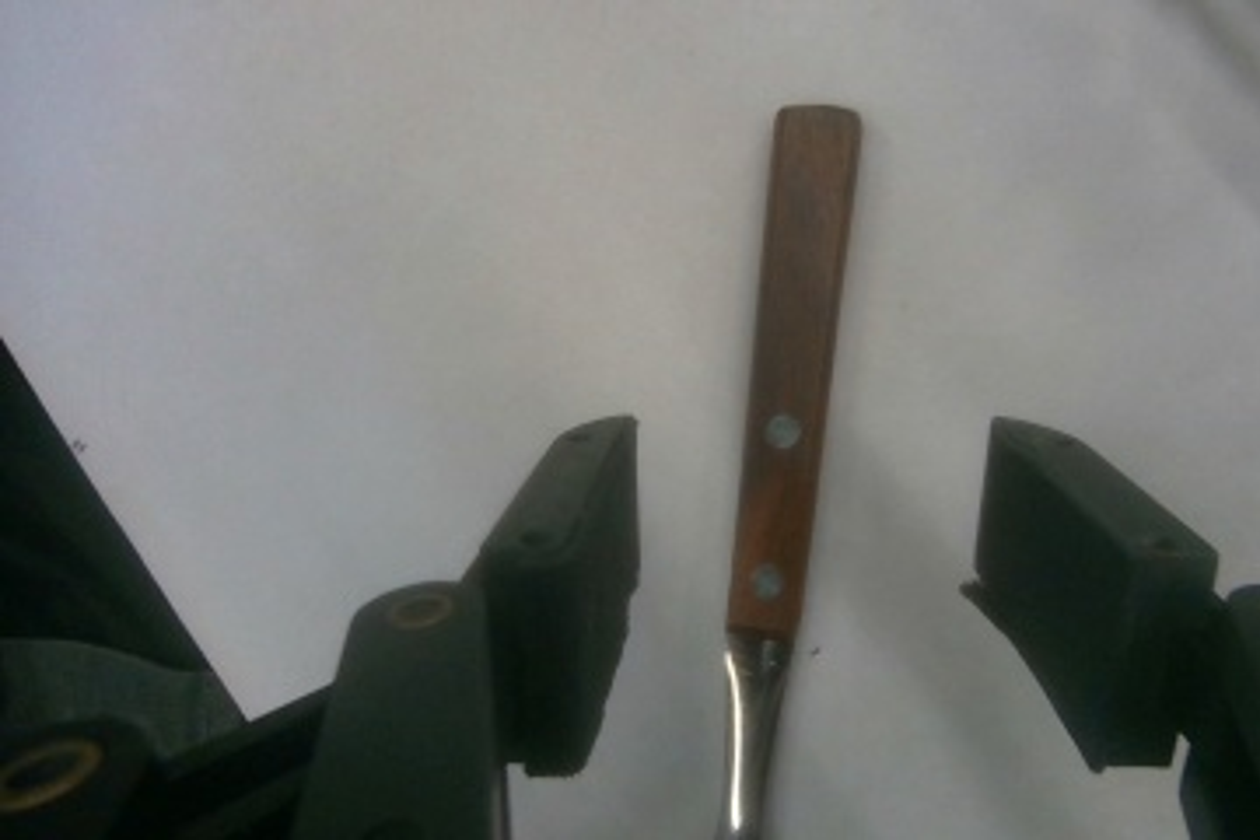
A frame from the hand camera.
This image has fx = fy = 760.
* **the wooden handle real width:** 0.6 inches
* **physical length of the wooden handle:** 3.9 inches
